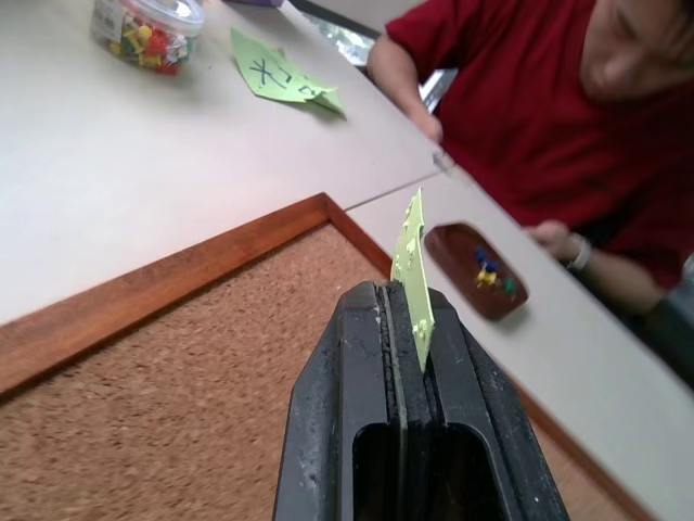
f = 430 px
If I'm looking through this camera, how far away is the spot at pixel <58, 494>? Tell me briefly.
10.3 centimeters or so.

Give me the depth of the spot at pixel <377, 394>. Answer in a sentence.
I'd estimate 6.1 centimeters.

Estimate how far from the lens the spot at pixel <150, 90> is. Tell me briefly.
Looks like 26.3 centimeters.

How far does the camera sit from the spot at pixel <59, 377>? Tell me briefly.
11.9 centimeters, roughly.

At what distance from the camera does the spot at pixel <207, 417> appear? Tell me briefly.
Looks like 13.6 centimeters.

